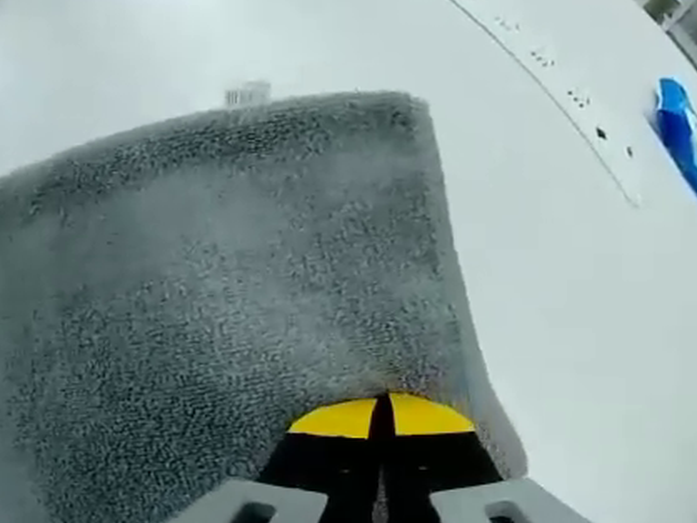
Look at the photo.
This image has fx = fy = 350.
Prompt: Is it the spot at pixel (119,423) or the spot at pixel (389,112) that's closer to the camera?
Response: spot at pixel (119,423)

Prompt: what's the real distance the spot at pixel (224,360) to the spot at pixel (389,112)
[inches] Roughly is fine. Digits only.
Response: 5

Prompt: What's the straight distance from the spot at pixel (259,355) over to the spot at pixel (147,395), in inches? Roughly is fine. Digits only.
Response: 2

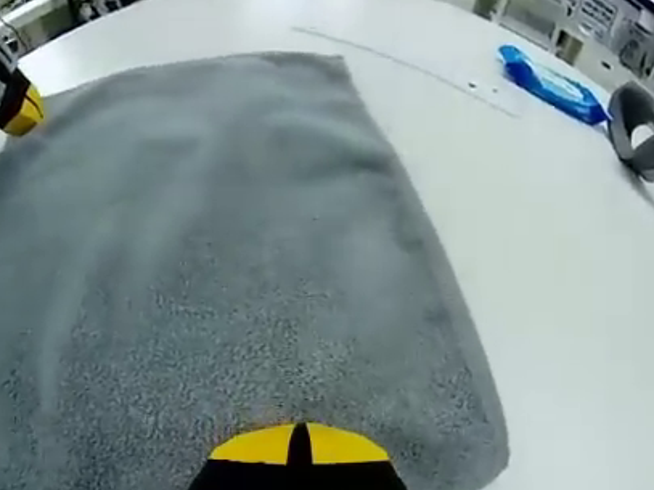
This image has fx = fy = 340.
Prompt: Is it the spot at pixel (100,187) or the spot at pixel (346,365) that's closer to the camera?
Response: spot at pixel (346,365)

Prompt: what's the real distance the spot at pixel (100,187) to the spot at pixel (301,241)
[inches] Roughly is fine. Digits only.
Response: 5

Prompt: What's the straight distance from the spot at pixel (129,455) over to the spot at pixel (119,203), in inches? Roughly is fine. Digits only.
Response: 5

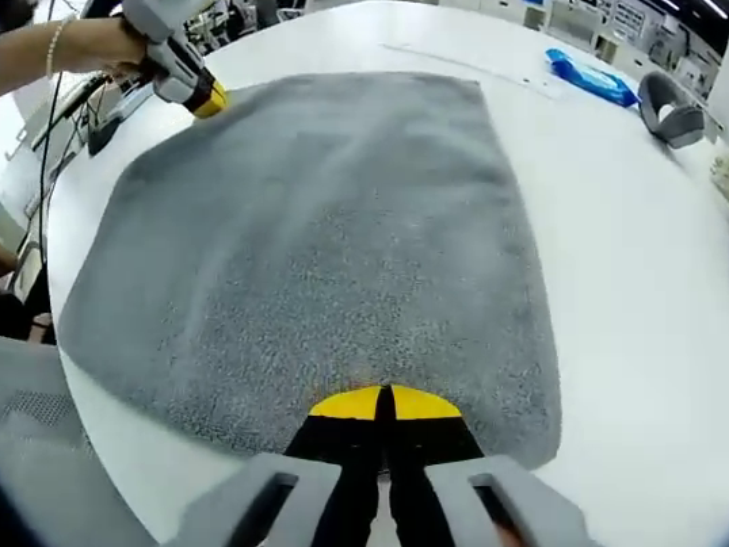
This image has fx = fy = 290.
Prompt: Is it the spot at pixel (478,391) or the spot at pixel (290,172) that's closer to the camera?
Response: spot at pixel (478,391)

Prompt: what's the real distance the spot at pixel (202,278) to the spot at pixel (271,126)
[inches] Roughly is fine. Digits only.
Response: 6

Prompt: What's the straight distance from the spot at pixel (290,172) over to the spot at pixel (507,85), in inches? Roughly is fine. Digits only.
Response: 11

